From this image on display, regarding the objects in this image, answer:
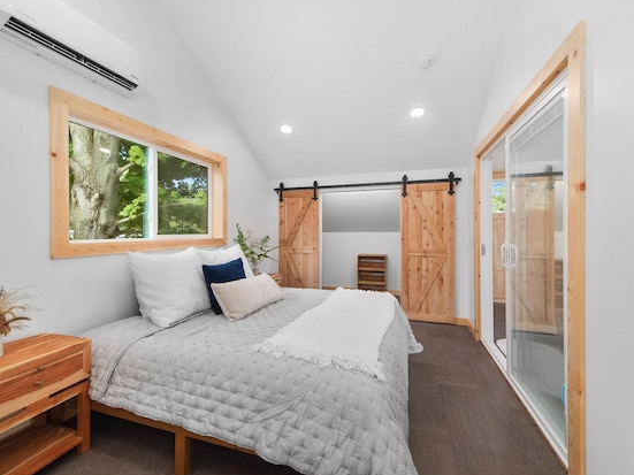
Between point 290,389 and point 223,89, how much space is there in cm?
316

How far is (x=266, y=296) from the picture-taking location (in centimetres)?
241

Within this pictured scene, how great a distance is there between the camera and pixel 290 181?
15.3ft

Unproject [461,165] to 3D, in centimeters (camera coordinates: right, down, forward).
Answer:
(190, -95, 383)

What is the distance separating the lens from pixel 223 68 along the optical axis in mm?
3042

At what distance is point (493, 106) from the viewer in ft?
8.86

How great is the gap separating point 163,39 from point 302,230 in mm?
2824

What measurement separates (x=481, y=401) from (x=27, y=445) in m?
2.73

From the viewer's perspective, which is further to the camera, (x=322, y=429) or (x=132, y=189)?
(x=132, y=189)

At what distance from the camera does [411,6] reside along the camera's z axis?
2361mm

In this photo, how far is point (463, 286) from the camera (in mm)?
3838

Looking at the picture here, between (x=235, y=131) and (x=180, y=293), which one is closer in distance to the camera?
(x=180, y=293)

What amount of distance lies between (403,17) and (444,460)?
3.14 meters

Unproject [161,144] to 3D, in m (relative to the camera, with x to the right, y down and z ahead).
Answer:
(-1.41, -0.85, 2.70)

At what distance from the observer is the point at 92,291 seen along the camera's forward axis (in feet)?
6.83

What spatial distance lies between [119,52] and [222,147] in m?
1.44

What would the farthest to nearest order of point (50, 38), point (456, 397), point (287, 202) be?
point (287, 202) > point (456, 397) > point (50, 38)

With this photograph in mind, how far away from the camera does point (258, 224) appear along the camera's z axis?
14.2ft

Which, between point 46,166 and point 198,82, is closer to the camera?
point 46,166

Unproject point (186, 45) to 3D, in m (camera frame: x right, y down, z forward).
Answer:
(-1.26, -1.86, 2.87)

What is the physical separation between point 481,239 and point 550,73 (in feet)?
6.61

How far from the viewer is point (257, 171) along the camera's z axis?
4296mm

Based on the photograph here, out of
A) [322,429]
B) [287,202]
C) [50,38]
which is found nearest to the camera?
[322,429]
